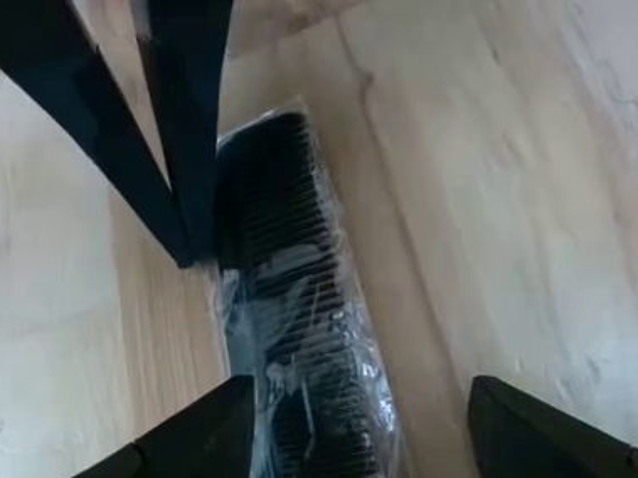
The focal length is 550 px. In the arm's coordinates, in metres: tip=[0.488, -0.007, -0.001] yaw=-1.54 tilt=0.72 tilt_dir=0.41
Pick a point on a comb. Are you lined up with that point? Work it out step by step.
Comb: pixel (303, 387)
Spot straight below the gripper: (371, 401)
Gap right in the image ≈ -0.015 m
Gap up in the image ≈ 0.003 m
Image right, in the arm's axes = (cos(yaw), sin(yaw)) = (cos(-1.54), sin(-1.54)) = (0.031, -1.000)
Image up, in the arm's axes = (-sin(yaw), cos(yaw)) = (1.000, 0.031)
Move = gap right * image right + gap up * image up = -0.015 * (0.031, -1.000) + 0.003 * (1.000, 0.031) = (0.003, 0.015) m
New position = tip + move = (0.488, -0.007) + (0.003, 0.015) = (0.491, 0.008) m
Distance to move = sqrt(0.003^2 + 0.015^2) = 0.015 m
Lined up (within 0.02 m)? 0.015 < 0.02, so yes
